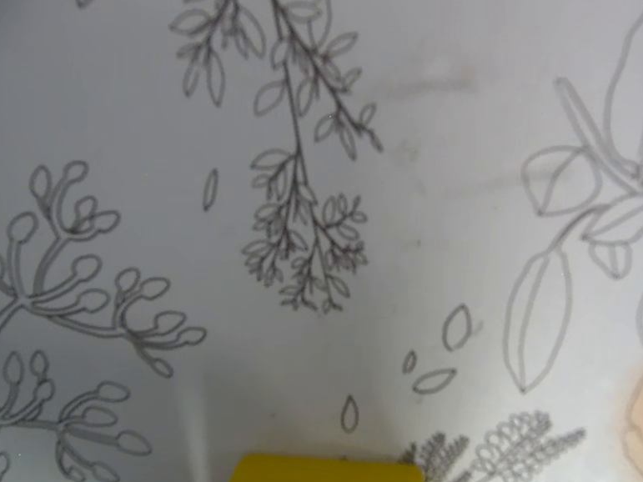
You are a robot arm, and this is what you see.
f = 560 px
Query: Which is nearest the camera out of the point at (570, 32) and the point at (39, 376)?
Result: the point at (570, 32)
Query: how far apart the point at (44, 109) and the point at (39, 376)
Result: roughly 42 mm
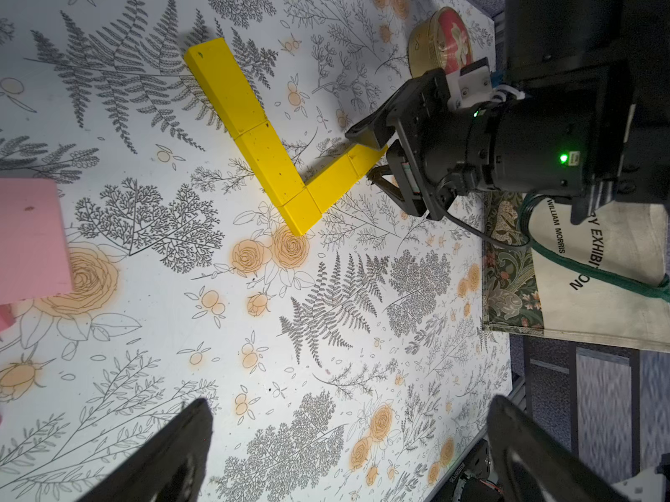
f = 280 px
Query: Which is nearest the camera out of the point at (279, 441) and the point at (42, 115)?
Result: the point at (42, 115)
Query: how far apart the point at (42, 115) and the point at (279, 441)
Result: roughly 279 mm
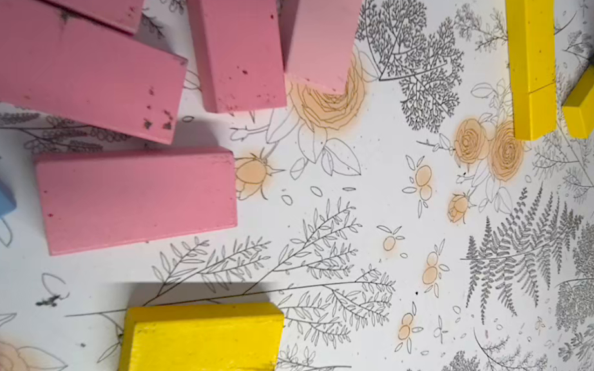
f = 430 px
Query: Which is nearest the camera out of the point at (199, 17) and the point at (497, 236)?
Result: the point at (199, 17)
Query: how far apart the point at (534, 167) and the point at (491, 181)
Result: roughly 52 mm
